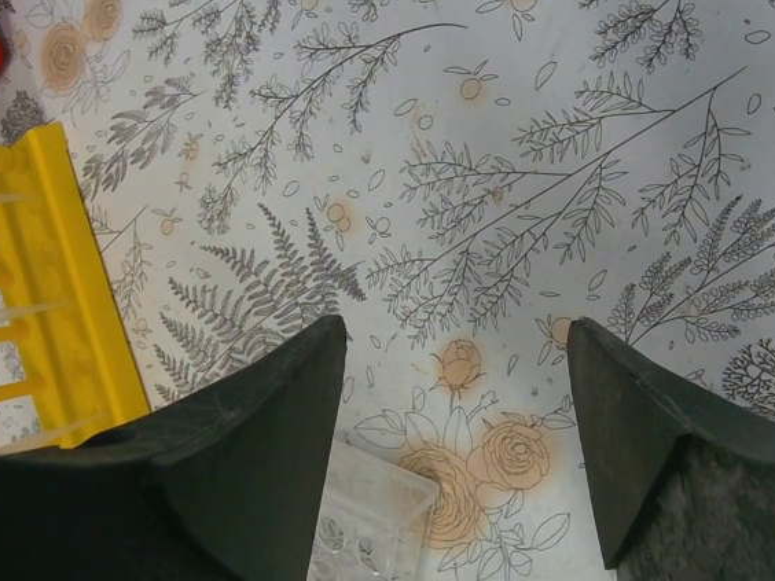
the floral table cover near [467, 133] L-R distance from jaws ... 0.4 centimeters right
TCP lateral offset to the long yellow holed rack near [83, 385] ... 19.9 centimeters left
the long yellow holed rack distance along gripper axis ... 6.7 centimeters
